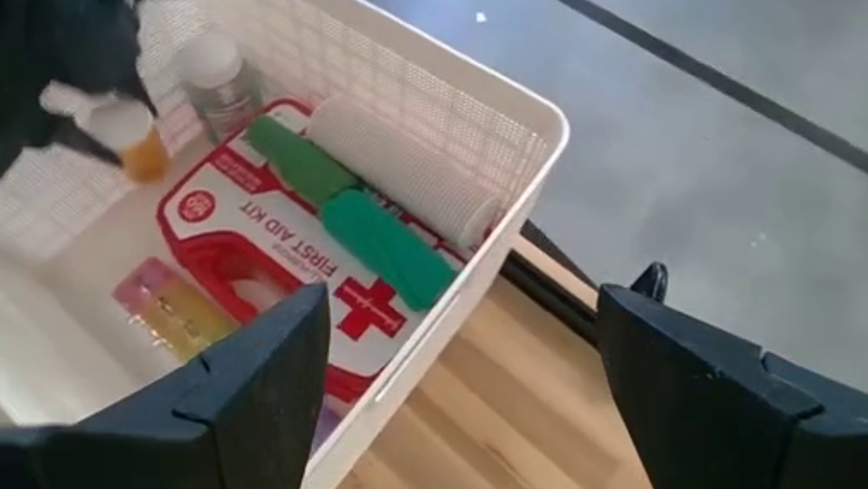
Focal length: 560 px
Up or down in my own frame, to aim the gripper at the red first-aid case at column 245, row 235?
You'd move down.
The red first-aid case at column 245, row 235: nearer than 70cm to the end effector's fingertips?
Yes.
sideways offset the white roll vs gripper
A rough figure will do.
Estimate: 3cm to the left.
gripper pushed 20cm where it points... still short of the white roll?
Yes.
